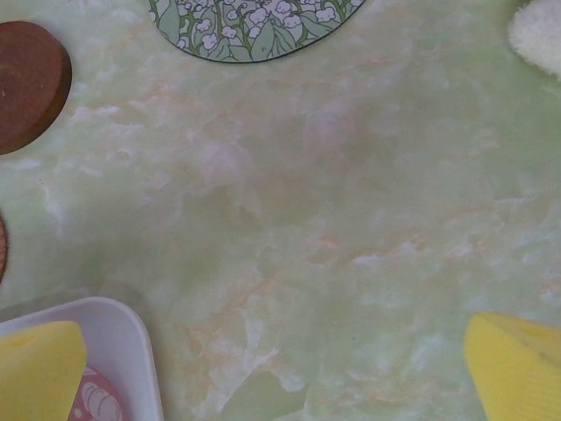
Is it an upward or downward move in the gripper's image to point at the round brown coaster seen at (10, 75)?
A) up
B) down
A
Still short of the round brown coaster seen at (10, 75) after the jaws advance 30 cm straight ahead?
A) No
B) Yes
A
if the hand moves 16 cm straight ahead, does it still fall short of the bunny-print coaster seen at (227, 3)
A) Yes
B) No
A
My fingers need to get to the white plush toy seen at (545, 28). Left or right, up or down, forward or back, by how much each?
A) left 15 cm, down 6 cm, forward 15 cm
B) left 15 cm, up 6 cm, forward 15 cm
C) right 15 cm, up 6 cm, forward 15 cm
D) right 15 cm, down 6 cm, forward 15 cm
C
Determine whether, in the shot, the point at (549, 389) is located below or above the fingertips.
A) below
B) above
A
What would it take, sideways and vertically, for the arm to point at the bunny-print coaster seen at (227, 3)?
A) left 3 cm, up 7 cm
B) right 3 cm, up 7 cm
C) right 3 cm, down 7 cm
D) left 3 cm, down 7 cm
A
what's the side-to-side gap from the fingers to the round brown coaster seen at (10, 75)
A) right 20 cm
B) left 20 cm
B
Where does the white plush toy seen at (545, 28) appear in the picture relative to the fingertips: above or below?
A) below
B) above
B
